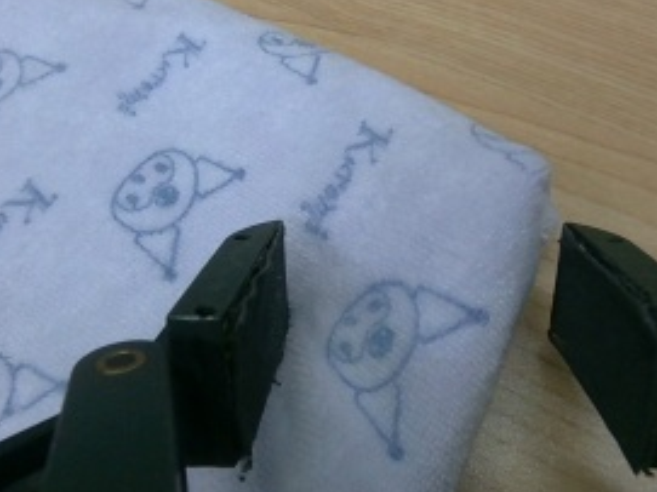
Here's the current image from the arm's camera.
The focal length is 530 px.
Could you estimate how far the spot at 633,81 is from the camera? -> 13.4 cm
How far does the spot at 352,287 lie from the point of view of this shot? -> 9.3 cm
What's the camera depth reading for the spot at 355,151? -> 10.6 cm
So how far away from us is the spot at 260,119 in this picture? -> 11.7 cm
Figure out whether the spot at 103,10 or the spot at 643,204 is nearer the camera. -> The spot at 643,204
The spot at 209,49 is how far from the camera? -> 13.0 cm
